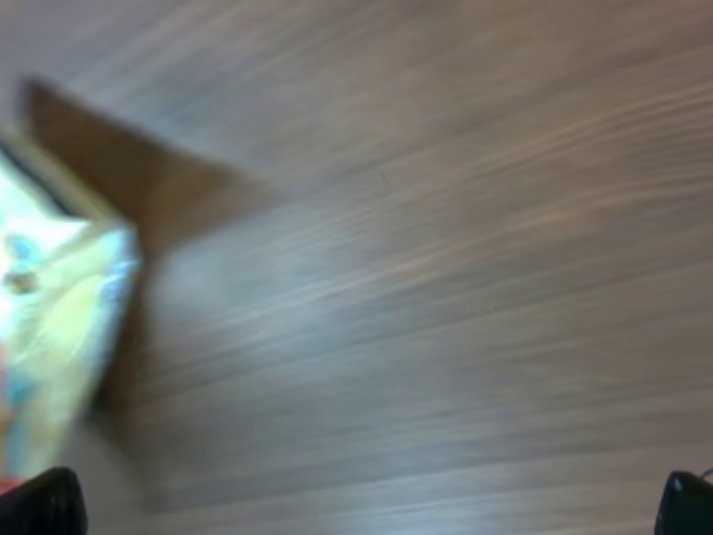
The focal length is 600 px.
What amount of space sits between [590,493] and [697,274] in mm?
96

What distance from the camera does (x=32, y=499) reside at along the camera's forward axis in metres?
0.08

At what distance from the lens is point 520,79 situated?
0.22 m

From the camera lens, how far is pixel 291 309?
27.7 cm

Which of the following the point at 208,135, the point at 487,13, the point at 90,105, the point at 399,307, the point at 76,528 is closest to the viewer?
the point at 76,528

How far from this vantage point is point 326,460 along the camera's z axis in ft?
0.93

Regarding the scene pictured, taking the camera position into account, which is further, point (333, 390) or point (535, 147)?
point (333, 390)

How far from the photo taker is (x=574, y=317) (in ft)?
0.74

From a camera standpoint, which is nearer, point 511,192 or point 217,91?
point 511,192

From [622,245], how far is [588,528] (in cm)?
11.7

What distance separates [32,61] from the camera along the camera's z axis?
31.5cm

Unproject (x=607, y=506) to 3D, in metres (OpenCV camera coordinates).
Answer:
(0.101, 0.096, 0.233)

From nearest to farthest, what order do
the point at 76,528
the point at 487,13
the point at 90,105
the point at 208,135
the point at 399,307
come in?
1. the point at 76,528
2. the point at 487,13
3. the point at 399,307
4. the point at 208,135
5. the point at 90,105

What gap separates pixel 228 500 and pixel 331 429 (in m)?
0.08

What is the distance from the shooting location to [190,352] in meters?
0.30

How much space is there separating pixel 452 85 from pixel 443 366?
114 millimetres

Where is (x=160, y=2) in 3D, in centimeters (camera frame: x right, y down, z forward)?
(-9.0, -12.2, 27.8)

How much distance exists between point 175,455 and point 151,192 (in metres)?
0.14

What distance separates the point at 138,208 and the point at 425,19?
0.549 feet

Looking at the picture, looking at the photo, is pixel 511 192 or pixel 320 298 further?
pixel 320 298

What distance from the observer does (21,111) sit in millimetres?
324

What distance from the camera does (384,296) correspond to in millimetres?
257

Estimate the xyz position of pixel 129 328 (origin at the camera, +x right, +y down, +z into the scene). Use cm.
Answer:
(-12.0, 3.2, 31.8)
